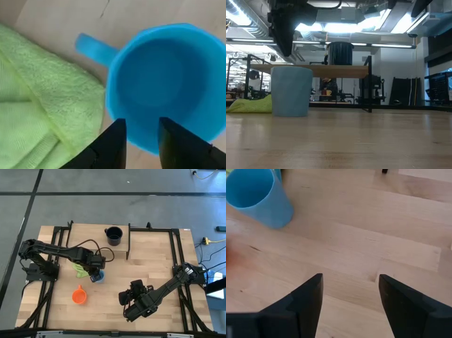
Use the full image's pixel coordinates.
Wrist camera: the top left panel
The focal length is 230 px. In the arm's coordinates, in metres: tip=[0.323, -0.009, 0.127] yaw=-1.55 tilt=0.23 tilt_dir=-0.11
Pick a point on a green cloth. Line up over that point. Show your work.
Green cloth: pixel (10, 108)
Spot straight below the gripper: (124, 95)
Gap right in the picture ≈ -0.111 m
Gap up in the picture ≈ -0.012 m
Picture right, in the arm's axes = (cos(yaw), sin(yaw)) = (cos(-1.55), sin(-1.55)) = (0.021, -1.000)
Picture up, in the arm's axes = (-sin(yaw), cos(yaw)) = (1.000, 0.021)
Move = gap right * picture right + gap up * picture up = -0.111 * (0.021, -1.000) + (-0.012) * (1.000, 0.021) = (-0.014, 0.111) m
Target = tip + move = (0.323, -0.009) + (-0.014, 0.111) = (0.309, 0.102) m
Distance to move = sqrt((-0.014)^2 + 0.111^2) = 0.112 m
Lined up already (within 0.02 m)? 0.112 >= 0.02, so no
